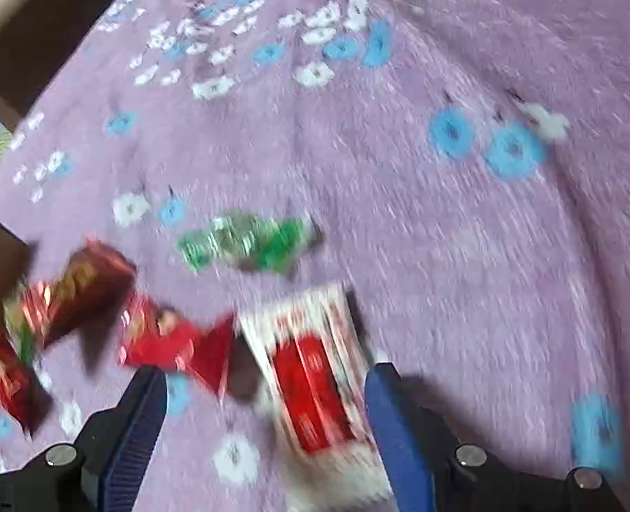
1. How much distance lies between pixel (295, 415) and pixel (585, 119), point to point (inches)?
6.1 in
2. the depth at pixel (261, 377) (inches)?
5.9 in
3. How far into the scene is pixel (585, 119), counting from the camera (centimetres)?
13.7 cm
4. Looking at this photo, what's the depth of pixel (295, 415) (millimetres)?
135 mm
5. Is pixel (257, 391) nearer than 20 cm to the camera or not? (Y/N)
Y
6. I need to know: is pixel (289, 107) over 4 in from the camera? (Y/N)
Y
